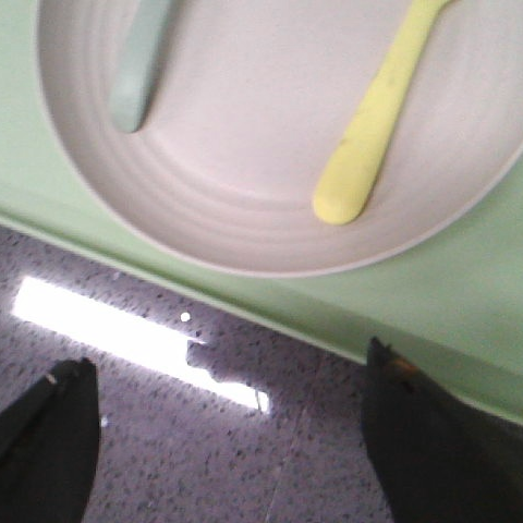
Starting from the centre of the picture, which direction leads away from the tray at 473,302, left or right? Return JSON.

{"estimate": "left"}

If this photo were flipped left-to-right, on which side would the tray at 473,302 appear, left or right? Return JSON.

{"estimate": "left"}

